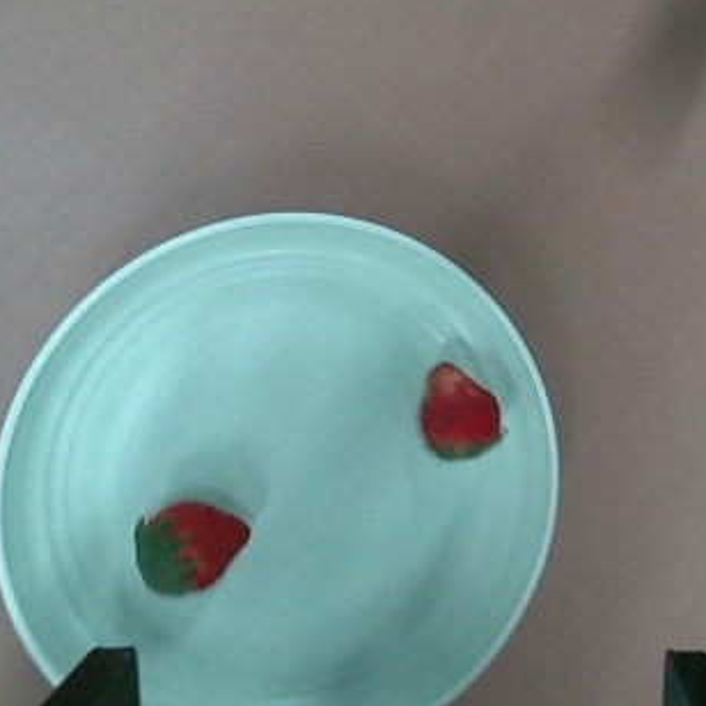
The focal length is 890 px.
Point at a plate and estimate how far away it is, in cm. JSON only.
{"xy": [241, 370], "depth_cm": 32.2}
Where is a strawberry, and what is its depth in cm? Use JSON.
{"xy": [191, 539], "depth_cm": 29.1}
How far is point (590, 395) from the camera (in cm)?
37.9
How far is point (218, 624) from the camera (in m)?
0.321
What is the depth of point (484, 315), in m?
0.337
